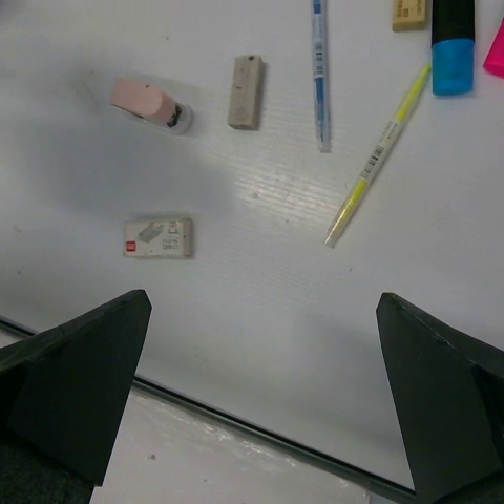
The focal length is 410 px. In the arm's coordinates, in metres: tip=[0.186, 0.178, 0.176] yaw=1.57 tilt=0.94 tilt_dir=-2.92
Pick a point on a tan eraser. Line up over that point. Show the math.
Tan eraser: at (404, 18)
Going straight down, the gripper lands at: (335, 283)
Gap right in the image ≈ 0.052 m
Gap up in the image ≈ 0.184 m
Image right, in the arm's axes = (cos(yaw), sin(yaw)) = (cos(1.57), sin(1.57)) = (0.001, 1.000)
Image up, in the arm's axes = (-sin(yaw), cos(yaw)) = (-1.000, 0.001)
Move = gap right · image right + gap up · image up = 0.052 · (0.001, 1.000) + 0.184 · (-1.000, 0.001) = (-0.184, 0.052) m
Target = tip + move = (0.186, 0.178) + (-0.184, 0.052) = (0.002, 0.230) m
Distance to move = √((-0.184)² + 0.052²) = 0.191 m
Lined up before moving (within 0.02 m)? 0.191 ≥ 0.02, so no
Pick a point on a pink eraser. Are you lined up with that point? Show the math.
Pink eraser: at (133, 95)
Going straight down, the gripper lands at: (335, 283)
Gap right in the image ≈ -0.145 m
Gap up in the image ≈ 0.143 m
Image right, in the arm's axes = (cos(yaw), sin(yaw)) = (cos(1.57), sin(1.57)) = (0.001, 1.000)
Image up, in the arm's axes = (-sin(yaw), cos(yaw)) = (-1.000, 0.001)
Move = gap right · image right + gap up · image up = -0.145 · (0.001, 1.000) + 0.143 · (-1.000, 0.001) = (-0.143, -0.145) m
Target = tip + move = (0.186, 0.178) + (-0.143, -0.145) = (0.043, 0.033) m
Distance to move = √((-0.143)² + (-0.145)²) = 0.204 m
Lined up (within 0.02 m)? 0.204 ≥ 0.02, so no
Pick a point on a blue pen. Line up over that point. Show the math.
Blue pen: at (320, 57)
Going straight down, the gripper lands at: (335, 283)
Gap right in the image ≈ -0.007 m
Gap up in the image ≈ 0.166 m
Image right, in the arm's axes = (cos(yaw), sin(yaw)) = (cos(1.57), sin(1.57)) = (0.001, 1.000)
Image up, in the arm's axes = (-sin(yaw), cos(yaw)) = (-1.000, 0.001)
Move = gap right · image right + gap up · image up = -0.007 · (0.001, 1.000) + 0.166 · (-1.000, 0.001) = (-0.166, -0.007) m
Target = tip + move = (0.186, 0.178) + (-0.166, -0.007) = (0.020, 0.171) m
Distance to move = √((-0.166)² + (-0.007)²) = 0.166 m
Lined up before moving (within 0.02 m)? 0.166 ≥ 0.02, so no
